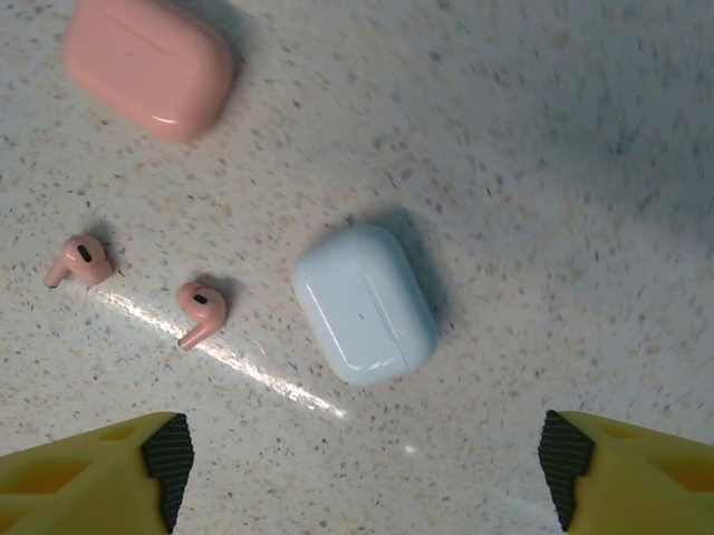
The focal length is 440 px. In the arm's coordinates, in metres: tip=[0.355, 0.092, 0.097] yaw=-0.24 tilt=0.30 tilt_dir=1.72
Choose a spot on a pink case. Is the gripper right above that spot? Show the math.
Pink case: pixel (142, 56)
Where the gripper would land: (385, 332)
Gap right in the image ~ -0.084 m
Gap up in the image ~ 0.098 m
Image right, in the arm's axes = (cos(yaw), sin(yaw)) = (cos(-0.24), sin(-0.24)) = (0.971, -0.238)
Image up, in the arm's axes = (-sin(yaw), cos(yaw)) = (0.238, 0.971)
Move = gap right * image right + gap up * image up = -0.084 * (0.971, -0.238) + 0.098 * (0.238, 0.971) = (-0.058, 0.115) m
Goal = tip + move = (0.355, 0.092) + (-0.058, 0.115) = (0.297, 0.207) m
Length of the move = sqrt((-0.058)**2 + 0.115**2) = 0.129 m
Lined up (within 0.02 m)? 0.129 >= 0.02, so no
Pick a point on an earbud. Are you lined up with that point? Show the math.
Earbud: pixel (83, 256)
Where the gripper would land: (385, 332)
Gap right in the image ~ -0.124 m
Gap up in the image ~ 0.026 m
Image right, in the arm's axes = (cos(yaw), sin(yaw)) = (cos(-0.24), sin(-0.24)) = (0.971, -0.238)
Image up, in the arm's axes = (-sin(yaw), cos(yaw)) = (0.238, 0.971)
Move = gap right * image right + gap up * image up = -0.124 * (0.971, -0.238) + 0.026 * (0.238, 0.971) = (-0.114, 0.055) m
Goal = tip + move = (0.355, 0.092) + (-0.114, 0.055) = (0.241, 0.147) m
Length of the move = sqrt((-0.114)**2 + 0.055**2) = 0.127 m
Lined up (within 0.02 m)? 0.127 >= 0.02, so no
